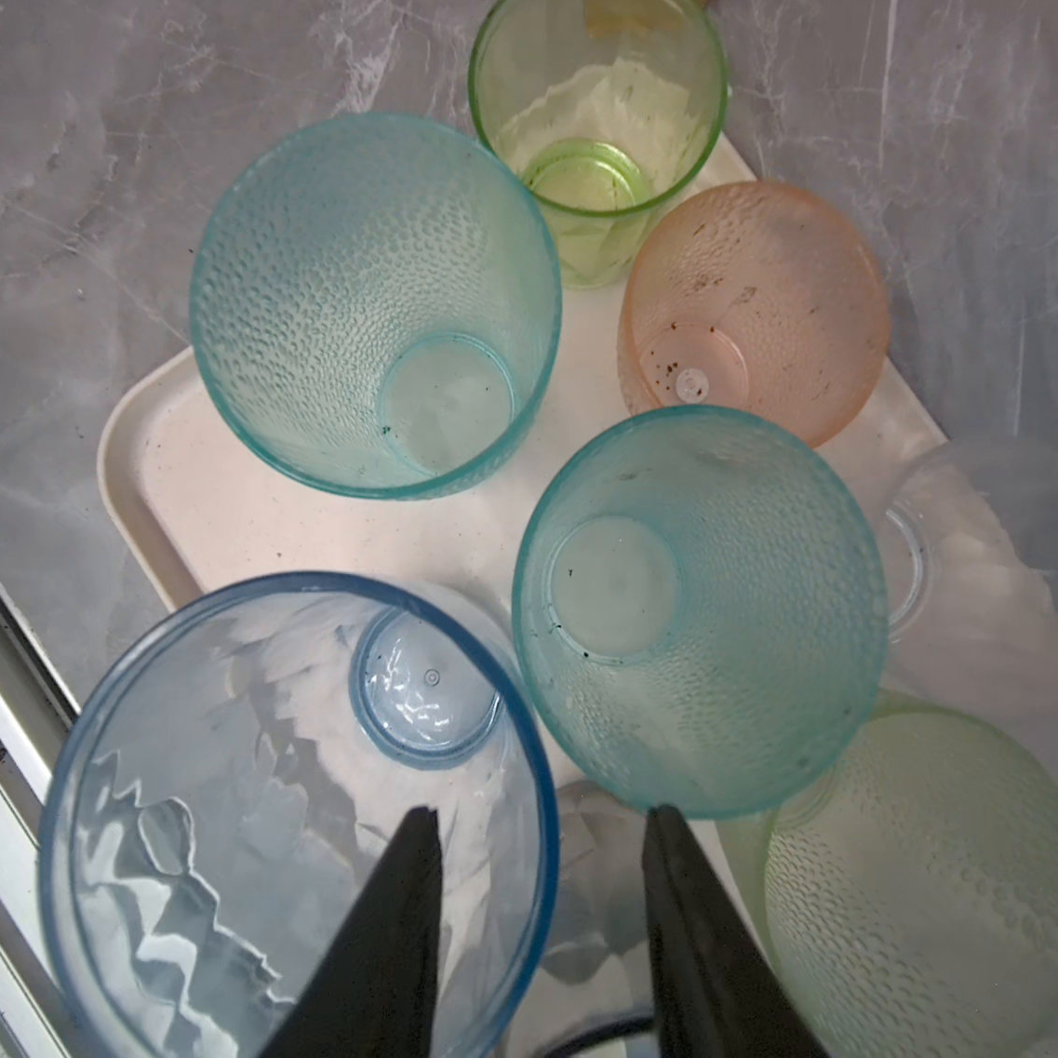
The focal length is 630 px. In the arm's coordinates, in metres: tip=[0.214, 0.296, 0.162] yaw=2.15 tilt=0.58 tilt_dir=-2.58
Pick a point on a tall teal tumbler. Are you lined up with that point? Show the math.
Tall teal tumbler: pixel (409, 400)
Spot straight below the gripper: (545, 814)
Error right in the image ~ -0.052 m
Error up in the image ~ 0.096 m
Image right, in the arm's axes = (cos(yaw), sin(yaw)) = (cos(2.15), sin(2.15)) = (-0.547, 0.837)
Image up, in the arm's axes = (-sin(yaw), cos(yaw)) = (-0.837, -0.547)
Move = error right * image right + error up * image up = -0.052 * (-0.547, 0.837) + 0.096 * (-0.837, -0.547) = (-0.052, -0.096) m
Target = tip + move = (0.214, 0.296) + (-0.052, -0.096) = (0.162, 0.200) m
Length of the move = sqrt((-0.052)**2 + (-0.096)**2) = 0.109 m
Lined up (within 0.02 m)? 0.109 >= 0.02, so no
